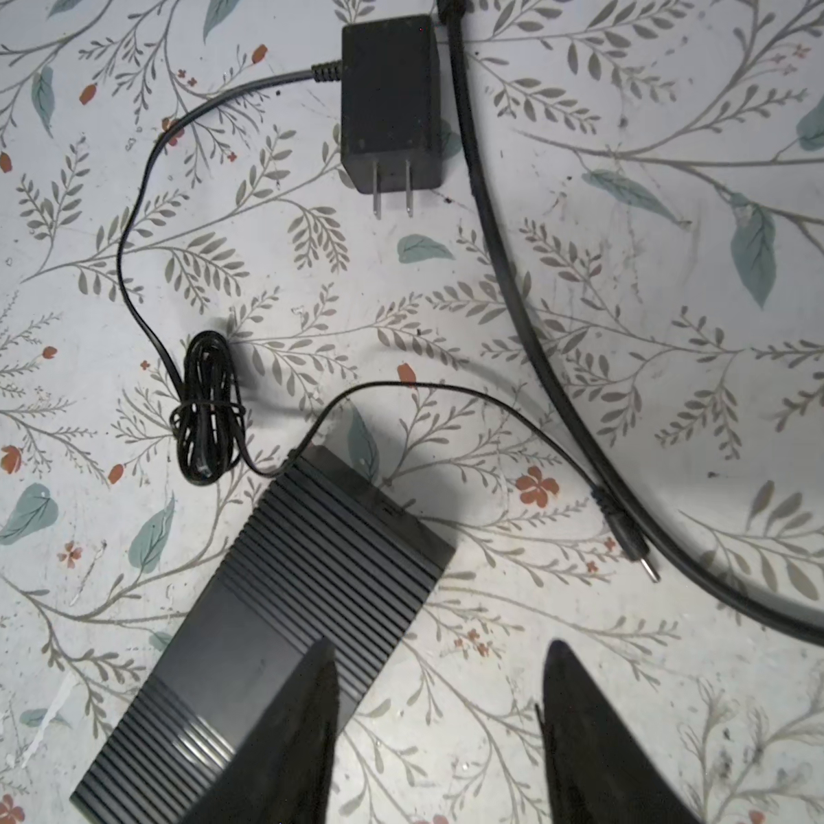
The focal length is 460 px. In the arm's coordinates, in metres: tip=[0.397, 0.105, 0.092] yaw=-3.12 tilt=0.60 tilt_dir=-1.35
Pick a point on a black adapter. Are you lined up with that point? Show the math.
Black adapter: at (388, 49)
Going straight down, the gripper lands at: (466, 572)
Gap right in the picture ≈ -0.024 m
Gap up in the picture ≈ 0.178 m
Picture right, in the arm's axes = (cos(yaw), sin(yaw)) = (cos(-3.12), sin(-3.12)) = (-1.000, -0.022)
Picture up, in the arm's axes = (-sin(yaw), cos(yaw)) = (0.022, -1.000)
Move = gap right × picture right + gap up × picture up = -0.024 × (-1.000, -0.022) + 0.178 × (0.022, -1.000) = (0.028, -0.177) m
Target = tip + move = (0.397, 0.105) + (0.028, -0.177) = (0.425, -0.072) m
Distance to move = √(0.028² + (-0.177)²) = 0.179 m
Lined up (within 0.02 m)? 0.179 ≥ 0.02, so no
